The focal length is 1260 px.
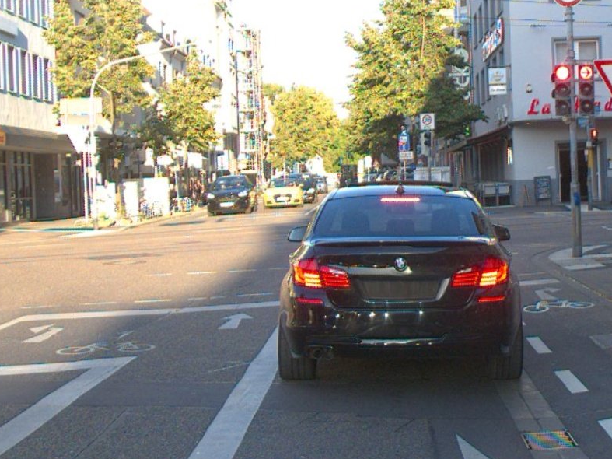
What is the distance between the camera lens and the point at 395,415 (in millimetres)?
8312

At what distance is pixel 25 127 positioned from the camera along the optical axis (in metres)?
52.3

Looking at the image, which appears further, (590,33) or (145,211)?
(145,211)

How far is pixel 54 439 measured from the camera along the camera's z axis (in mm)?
7870

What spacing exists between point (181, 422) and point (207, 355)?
304cm

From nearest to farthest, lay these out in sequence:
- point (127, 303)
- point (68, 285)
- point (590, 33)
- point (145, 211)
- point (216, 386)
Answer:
1. point (216, 386)
2. point (127, 303)
3. point (68, 285)
4. point (590, 33)
5. point (145, 211)

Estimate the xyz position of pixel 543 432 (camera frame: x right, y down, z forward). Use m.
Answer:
(1.47, 1.20, 7.74)

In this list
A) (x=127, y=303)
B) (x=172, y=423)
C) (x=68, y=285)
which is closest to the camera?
(x=172, y=423)

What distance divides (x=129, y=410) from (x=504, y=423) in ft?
8.29

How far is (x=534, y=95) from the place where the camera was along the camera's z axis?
49.4 metres

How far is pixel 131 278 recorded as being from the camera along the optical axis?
20024 millimetres

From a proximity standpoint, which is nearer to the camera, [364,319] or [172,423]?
[172,423]

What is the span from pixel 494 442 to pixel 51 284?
42.7 feet

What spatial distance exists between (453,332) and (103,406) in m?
2.47

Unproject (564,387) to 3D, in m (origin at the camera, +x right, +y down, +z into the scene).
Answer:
(1.87, 1.10, 9.04)

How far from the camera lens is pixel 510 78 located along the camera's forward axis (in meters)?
49.8

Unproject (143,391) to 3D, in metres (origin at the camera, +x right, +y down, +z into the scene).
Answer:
(-1.17, 1.12, 9.41)

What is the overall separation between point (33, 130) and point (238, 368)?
44504 millimetres

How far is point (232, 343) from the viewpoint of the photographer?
12121 mm

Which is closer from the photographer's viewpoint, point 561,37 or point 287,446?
point 287,446

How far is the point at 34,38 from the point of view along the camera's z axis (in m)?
54.3

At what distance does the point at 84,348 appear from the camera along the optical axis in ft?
39.9

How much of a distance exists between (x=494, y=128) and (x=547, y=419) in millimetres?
50421
